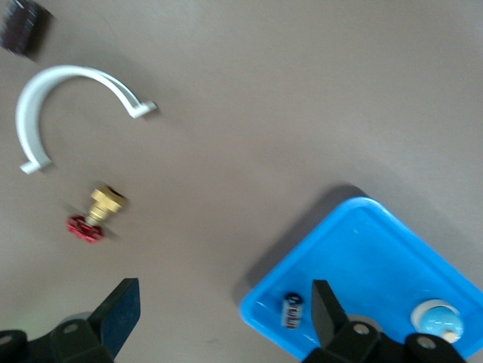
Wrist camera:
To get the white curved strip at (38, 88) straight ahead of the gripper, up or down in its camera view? up
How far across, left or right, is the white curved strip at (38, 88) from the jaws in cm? left 24.5 centimeters
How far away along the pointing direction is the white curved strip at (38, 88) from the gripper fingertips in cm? approximately 21.0 centimeters
